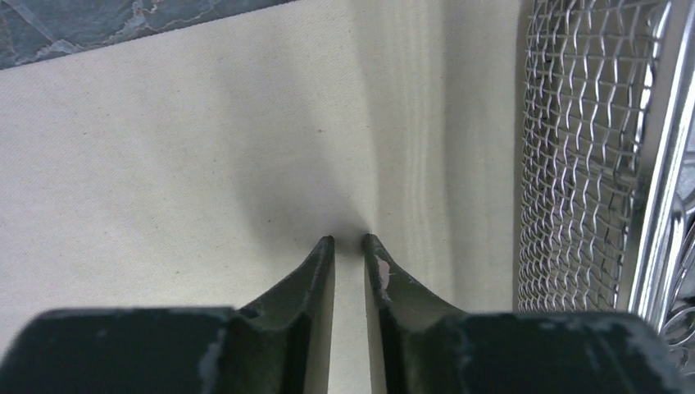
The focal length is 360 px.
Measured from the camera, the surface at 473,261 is 6.4 inches away.
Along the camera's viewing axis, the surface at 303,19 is 4.5 inches out.
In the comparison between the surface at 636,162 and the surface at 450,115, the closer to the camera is the surface at 636,162.
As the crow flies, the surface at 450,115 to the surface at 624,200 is 2.5 inches.
